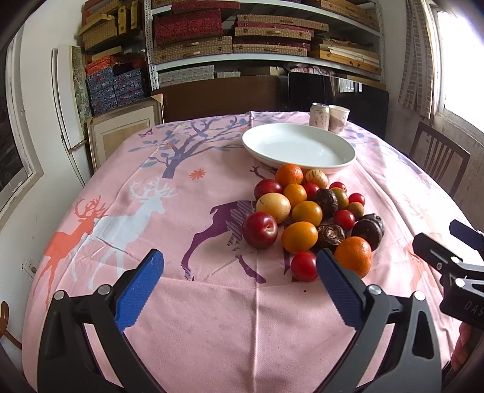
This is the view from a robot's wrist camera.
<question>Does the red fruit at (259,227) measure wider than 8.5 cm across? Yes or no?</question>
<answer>no</answer>
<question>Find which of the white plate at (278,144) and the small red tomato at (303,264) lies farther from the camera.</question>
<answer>The white plate, by depth.</answer>
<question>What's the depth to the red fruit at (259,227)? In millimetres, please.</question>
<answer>It's roughly 195 mm from the lens.</answer>
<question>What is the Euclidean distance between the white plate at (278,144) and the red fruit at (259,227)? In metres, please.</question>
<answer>Roughly 0.297 m.</answer>
